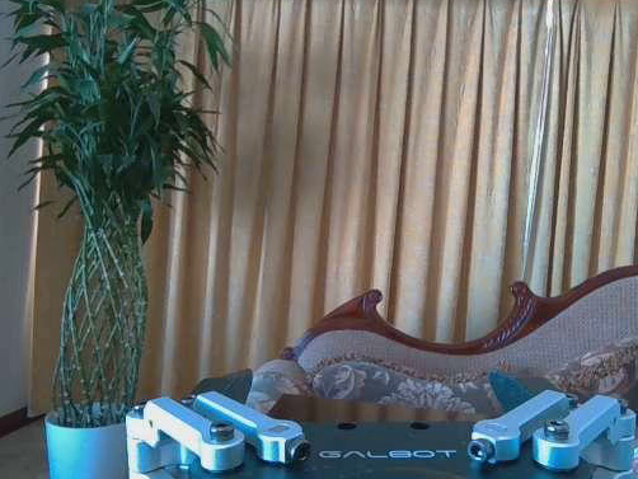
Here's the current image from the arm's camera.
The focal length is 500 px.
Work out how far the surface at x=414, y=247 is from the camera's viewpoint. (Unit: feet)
8.0 feet

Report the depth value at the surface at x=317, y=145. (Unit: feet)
8.4 feet

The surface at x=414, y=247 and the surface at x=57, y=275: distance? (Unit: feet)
6.1 feet

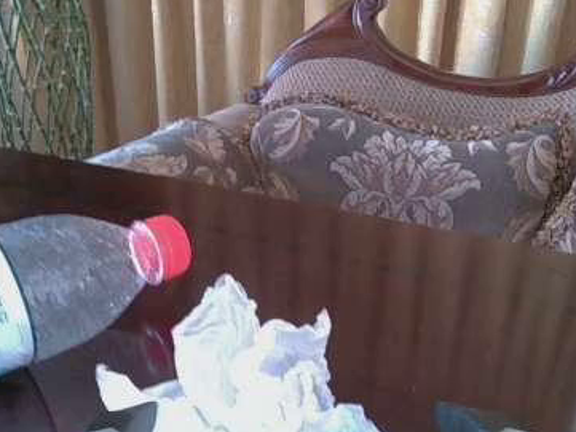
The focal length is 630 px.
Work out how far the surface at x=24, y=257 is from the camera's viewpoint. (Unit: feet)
0.8 feet

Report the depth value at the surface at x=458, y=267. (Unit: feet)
1.2 feet

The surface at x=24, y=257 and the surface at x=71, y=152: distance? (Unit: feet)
6.4 feet

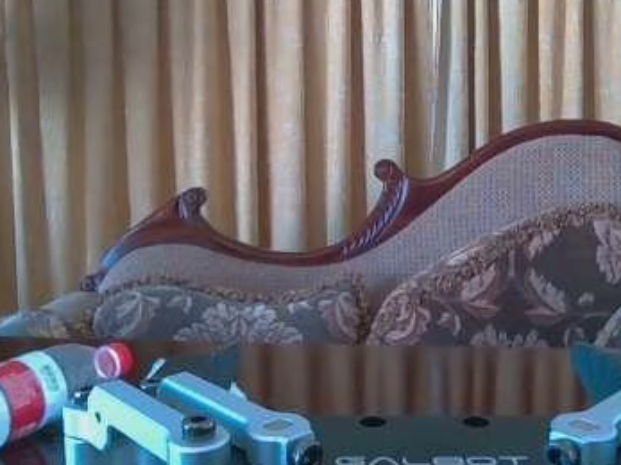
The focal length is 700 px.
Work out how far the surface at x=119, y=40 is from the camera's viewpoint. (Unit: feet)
8.5 feet

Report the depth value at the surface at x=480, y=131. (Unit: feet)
8.0 feet

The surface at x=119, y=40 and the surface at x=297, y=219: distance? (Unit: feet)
3.1 feet

